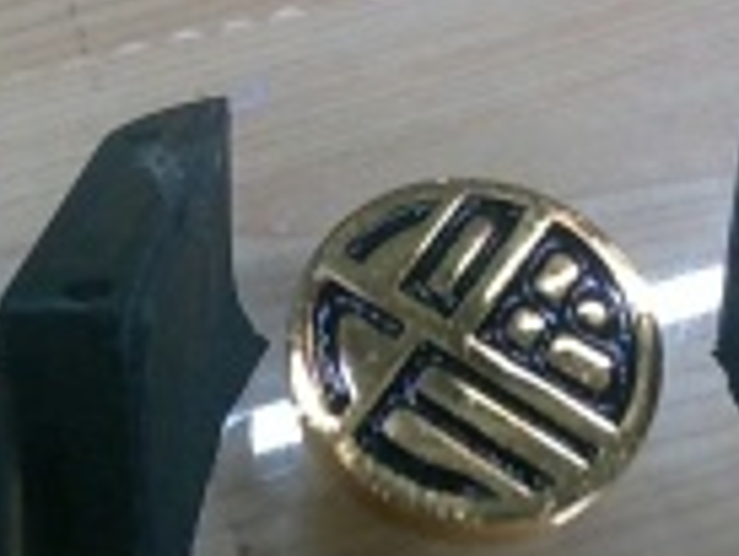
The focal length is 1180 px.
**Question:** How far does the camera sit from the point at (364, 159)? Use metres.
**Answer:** I'd say 0.150m.

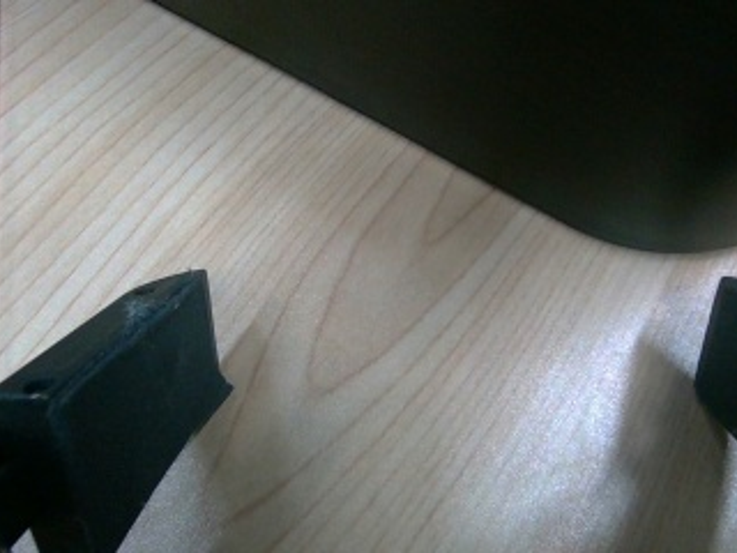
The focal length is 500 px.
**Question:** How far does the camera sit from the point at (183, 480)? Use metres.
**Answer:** I'd say 0.092m.

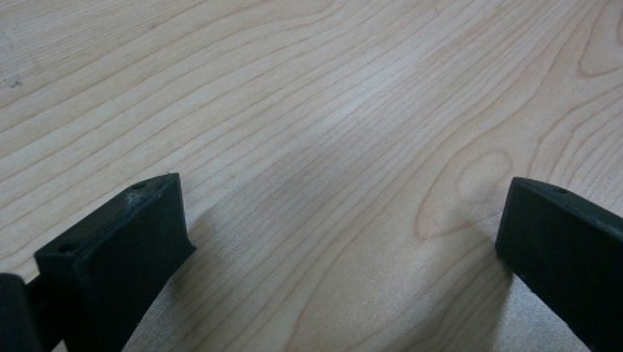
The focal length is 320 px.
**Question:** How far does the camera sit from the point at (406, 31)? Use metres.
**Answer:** I'd say 0.134m.

